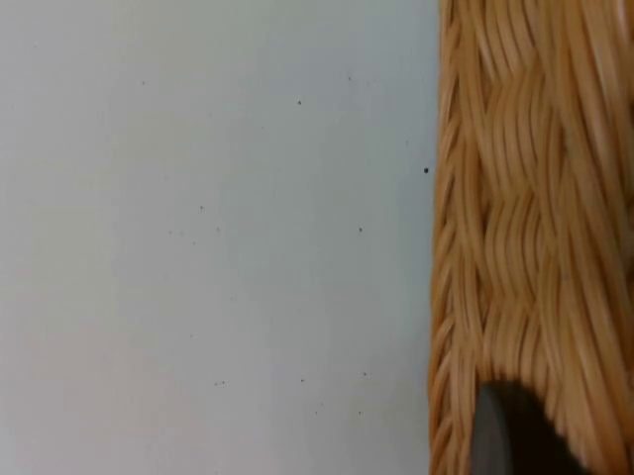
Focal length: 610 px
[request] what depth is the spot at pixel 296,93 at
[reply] 24.3 centimeters
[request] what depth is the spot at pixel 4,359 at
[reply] 18.7 centimeters
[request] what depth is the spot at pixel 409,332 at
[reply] 26.3 centimeters
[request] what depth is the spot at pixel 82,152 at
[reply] 20.2 centimeters
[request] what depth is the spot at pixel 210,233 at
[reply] 22.2 centimeters
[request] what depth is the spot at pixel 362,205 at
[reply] 25.5 centimeters
